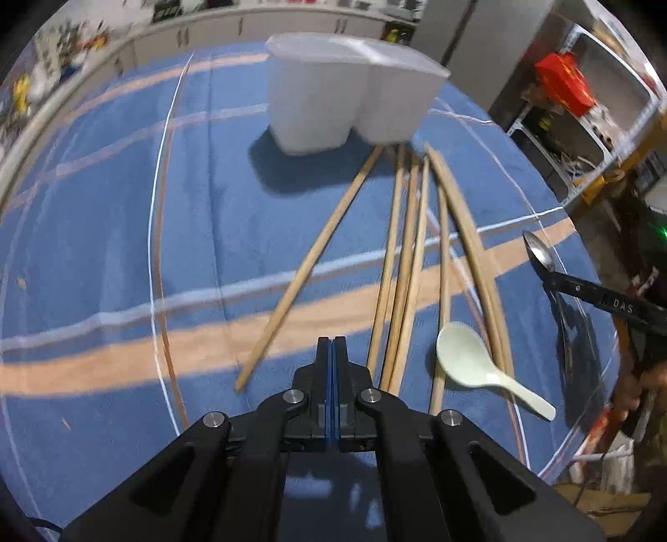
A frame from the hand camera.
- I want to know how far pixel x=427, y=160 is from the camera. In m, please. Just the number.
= 0.209
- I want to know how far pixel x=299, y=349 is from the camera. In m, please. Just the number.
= 0.124
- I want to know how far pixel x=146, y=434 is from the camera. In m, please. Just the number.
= 0.087
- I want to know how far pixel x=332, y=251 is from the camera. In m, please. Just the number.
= 0.151
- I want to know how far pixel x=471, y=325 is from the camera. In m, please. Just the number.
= 0.148
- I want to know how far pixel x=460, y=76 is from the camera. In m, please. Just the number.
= 1.043
